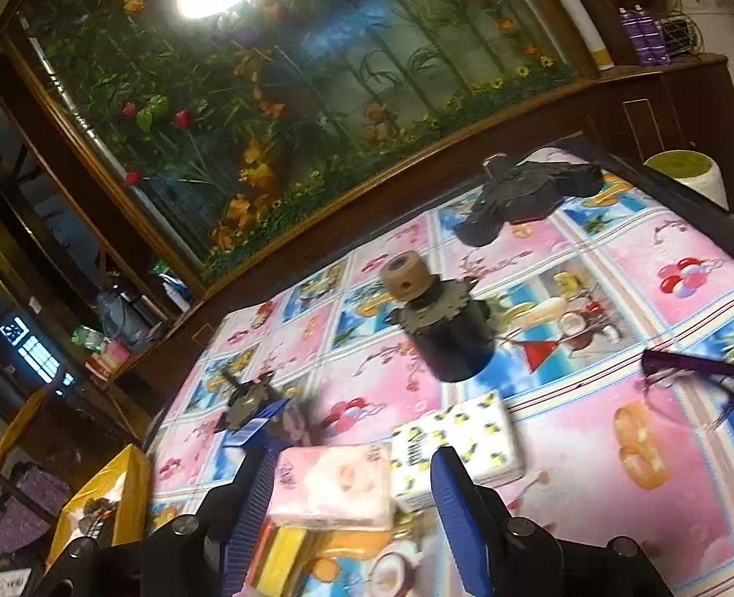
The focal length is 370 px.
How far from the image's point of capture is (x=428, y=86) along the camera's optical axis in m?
1.157

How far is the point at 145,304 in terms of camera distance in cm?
167.1

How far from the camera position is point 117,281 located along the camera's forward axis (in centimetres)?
171.5

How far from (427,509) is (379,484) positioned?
3.3cm

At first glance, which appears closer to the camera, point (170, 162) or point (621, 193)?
point (621, 193)

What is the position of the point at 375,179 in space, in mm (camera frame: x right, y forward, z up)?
(33, 1260, 422)

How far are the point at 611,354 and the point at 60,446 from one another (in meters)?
1.232

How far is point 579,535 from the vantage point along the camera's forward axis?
5.10 inches

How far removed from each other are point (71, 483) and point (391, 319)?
42.01 inches

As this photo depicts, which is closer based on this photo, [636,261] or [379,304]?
[636,261]

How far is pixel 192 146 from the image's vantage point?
1.299 meters

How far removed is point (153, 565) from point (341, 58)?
1.411m

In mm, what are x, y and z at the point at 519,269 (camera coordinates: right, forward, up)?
(148, 339, 31)

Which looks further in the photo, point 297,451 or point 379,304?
point 379,304

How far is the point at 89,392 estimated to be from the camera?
6.116ft

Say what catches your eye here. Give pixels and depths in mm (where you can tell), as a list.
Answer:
- pink tissue pack [334, 486]: 204 mm
- yellow-rimmed box [124, 501]: 330 mm
- patterned tissue pack [460, 444]

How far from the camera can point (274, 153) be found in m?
1.300

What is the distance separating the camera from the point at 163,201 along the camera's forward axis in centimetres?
144.4
